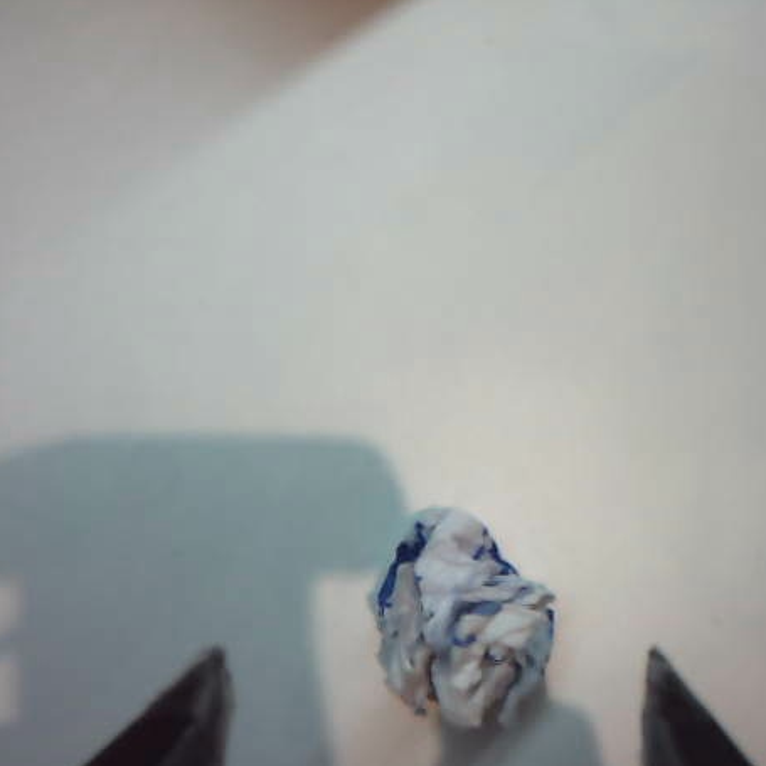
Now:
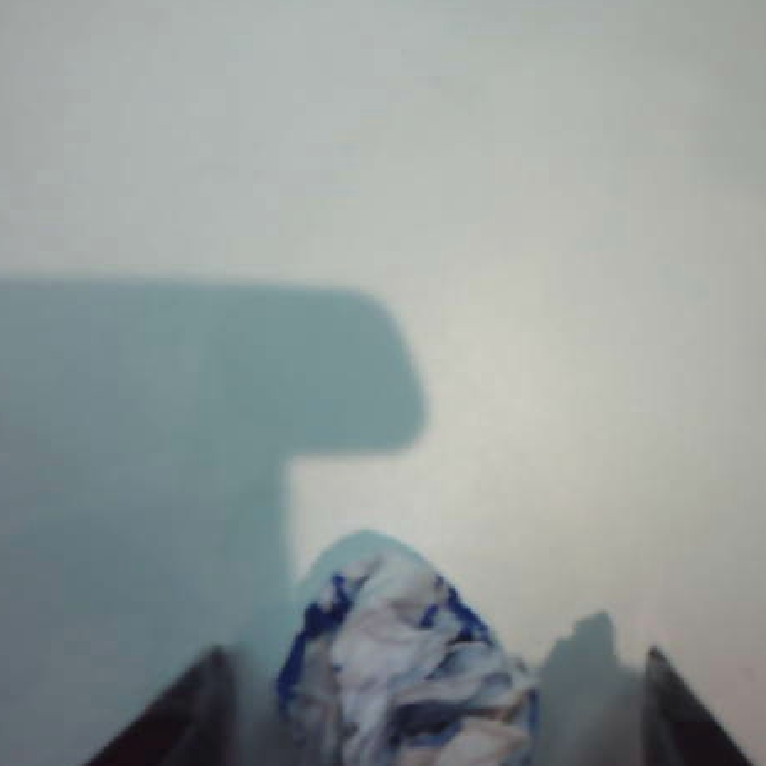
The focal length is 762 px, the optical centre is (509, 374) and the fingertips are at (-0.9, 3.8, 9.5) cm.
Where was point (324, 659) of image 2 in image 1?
[410, 573]
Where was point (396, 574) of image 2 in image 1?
[457, 519]
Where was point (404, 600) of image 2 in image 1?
[463, 536]
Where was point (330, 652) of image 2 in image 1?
[415, 568]
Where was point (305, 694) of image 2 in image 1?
[398, 599]
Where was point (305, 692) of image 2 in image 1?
[398, 598]
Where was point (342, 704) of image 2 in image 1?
[423, 602]
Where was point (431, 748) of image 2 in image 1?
[482, 616]
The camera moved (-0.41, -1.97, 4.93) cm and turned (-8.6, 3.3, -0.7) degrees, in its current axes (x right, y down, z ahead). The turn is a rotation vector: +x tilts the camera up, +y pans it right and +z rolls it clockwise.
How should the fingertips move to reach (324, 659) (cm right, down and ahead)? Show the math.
In image 1: (410, 573)
Lens distortion: small
With the camera's turn undone = (410, 573) rotated by (8.6, -3.3, 0.7) degrees = (367, 454)
Parallax in y = 454 - 659 = -205 px
Pixels from centre = 454 - 374 = 80 px
Depth = (focal length * move down - pixels from centre * move ahead) / parallax = (762 * (-1.97) - 80 * 4.93) / (-205) = (-1501.14 - 394.4) / (-205) = -1895.54 / (-205) = 9.2 cm
Right of the camera = (x - centre x) * depth / focal length = (324 - 509) * 9.2 / 762 = -2.2 cm
Down from the camera = (y - centre y) * depth / focal length = (659 - 374) * 9.2 / 762 = 3.4 cm
From the fingertips = (right, down, depth) - fingertips = (-2.2, 3.4, 9.2) - (-0.9, 3.8, 9.5) = (-1.3, -0.4, -0.3) cm
Is that point where the fingertips would close? yes
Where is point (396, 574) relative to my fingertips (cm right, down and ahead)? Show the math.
In image 1: (457, 519)
Lens distortion: small
With the camera's turn undone = (457, 519) rotated by (8.6, -3.3, 0.7) degrees = (413, 402)
Parallax in y = 402 - 574 = -172 px
Pixels from centre = 402 - 374 = 28 px
Depth = (focal length * move down - pixels from centre * move ahead) / parallax = (762 * (-1.97) - 28 * 4.93) / (-172) = (-1501.14 - 138.04) / (-172) = -1639.18 / (-172) = 9.5 cm
Right of the camera = (x - centre x) * depth / focal length = (396 - 509) * 9.5 / 762 = -1.4 cm
Down from the camera = (y - centre y) * depth / focal length = (574 - 374) * 9.5 / 762 = 2.5 cm
From the fingertips = (right, down, depth) - fingertips = (-1.4, 2.5, 9.5) - (-0.9, 3.8, 9.5) = (-0.5, -1.3, 0.0) cm
Is that point where the fingertips would close? maybe
